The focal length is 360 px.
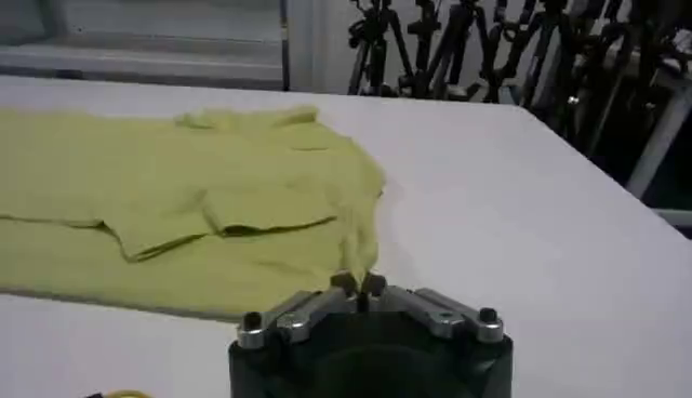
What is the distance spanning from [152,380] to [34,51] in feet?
4.474

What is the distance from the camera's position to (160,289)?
22.1cm

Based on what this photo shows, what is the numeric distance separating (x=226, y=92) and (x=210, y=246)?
0.410 meters

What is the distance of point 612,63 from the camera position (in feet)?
3.779

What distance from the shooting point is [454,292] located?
23.7 cm

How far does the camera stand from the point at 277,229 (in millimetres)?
280

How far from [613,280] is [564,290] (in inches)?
1.71

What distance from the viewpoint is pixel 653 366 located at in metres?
0.197

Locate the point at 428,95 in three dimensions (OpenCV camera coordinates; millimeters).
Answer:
(255, -358, 1165)

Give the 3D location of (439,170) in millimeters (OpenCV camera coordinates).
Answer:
(97, -39, 389)

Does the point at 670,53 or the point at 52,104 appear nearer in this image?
the point at 52,104

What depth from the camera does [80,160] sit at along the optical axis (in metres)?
0.358

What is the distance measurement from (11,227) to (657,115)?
5.052 feet

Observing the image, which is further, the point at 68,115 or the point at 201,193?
the point at 68,115

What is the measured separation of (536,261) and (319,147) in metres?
0.246

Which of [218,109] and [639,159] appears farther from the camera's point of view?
[639,159]

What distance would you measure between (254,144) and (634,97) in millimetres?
1189

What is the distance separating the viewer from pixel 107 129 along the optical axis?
421 mm

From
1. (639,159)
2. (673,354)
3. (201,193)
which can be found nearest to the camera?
(673,354)

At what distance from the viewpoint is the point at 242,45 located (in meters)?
1.250

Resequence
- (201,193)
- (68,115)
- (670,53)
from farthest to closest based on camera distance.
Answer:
(670,53), (68,115), (201,193)

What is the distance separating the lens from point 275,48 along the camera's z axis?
124.2 cm

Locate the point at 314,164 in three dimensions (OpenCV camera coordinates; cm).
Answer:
(-3.7, -4.2, 36.7)
